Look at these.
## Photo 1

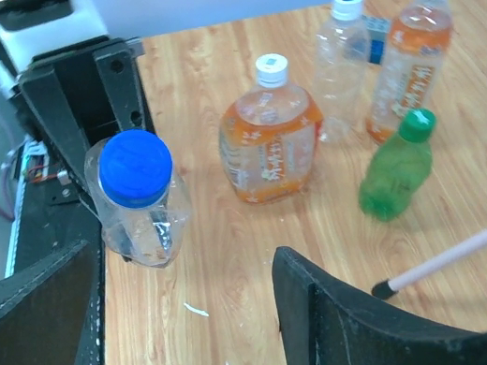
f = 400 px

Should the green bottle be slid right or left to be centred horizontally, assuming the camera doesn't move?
left
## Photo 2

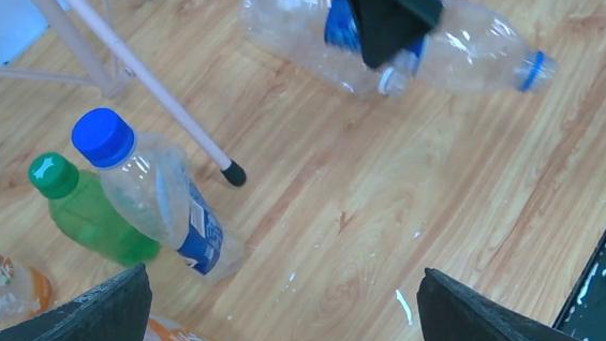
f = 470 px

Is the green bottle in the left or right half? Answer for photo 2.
left
